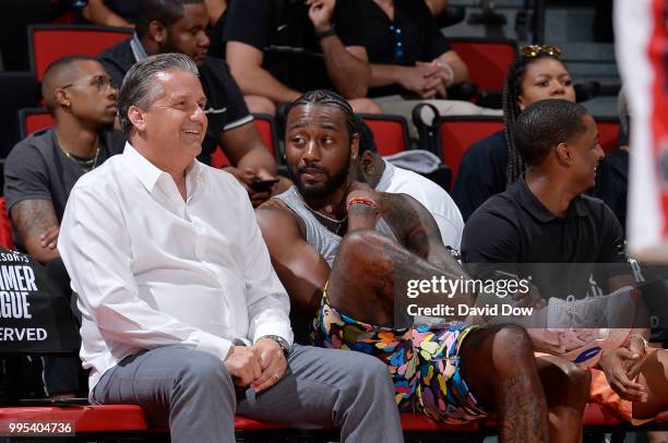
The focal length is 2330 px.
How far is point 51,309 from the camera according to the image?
247 inches

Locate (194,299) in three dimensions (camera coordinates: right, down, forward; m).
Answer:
(-0.36, 0.20, 6.01)

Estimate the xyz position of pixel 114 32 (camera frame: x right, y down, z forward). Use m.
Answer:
(-0.95, -0.82, 10.06)

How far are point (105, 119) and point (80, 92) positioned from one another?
5.4 inches

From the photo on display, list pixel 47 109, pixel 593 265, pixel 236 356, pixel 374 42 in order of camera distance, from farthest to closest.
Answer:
pixel 374 42
pixel 47 109
pixel 593 265
pixel 236 356

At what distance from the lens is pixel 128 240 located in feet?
19.5

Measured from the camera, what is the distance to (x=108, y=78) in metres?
8.10

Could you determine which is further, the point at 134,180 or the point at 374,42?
the point at 374,42

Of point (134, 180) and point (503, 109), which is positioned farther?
point (503, 109)

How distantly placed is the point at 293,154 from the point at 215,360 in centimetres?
146

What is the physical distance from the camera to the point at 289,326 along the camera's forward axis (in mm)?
6216

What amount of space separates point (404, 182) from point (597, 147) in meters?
0.68

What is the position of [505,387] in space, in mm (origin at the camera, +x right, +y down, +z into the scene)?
(425, 411, 5756)

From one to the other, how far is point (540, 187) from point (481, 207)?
0.23 meters

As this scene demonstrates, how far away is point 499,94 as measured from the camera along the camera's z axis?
1070 cm

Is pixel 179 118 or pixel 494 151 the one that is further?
pixel 494 151

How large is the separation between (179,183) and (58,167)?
4.26 feet

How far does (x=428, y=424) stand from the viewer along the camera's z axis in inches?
244

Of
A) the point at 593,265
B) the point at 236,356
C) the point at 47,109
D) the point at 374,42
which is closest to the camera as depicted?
the point at 236,356

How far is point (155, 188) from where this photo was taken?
6.13m

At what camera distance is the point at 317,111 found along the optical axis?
277 inches

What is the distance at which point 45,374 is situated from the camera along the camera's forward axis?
660 centimetres

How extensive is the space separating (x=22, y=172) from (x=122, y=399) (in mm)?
1760
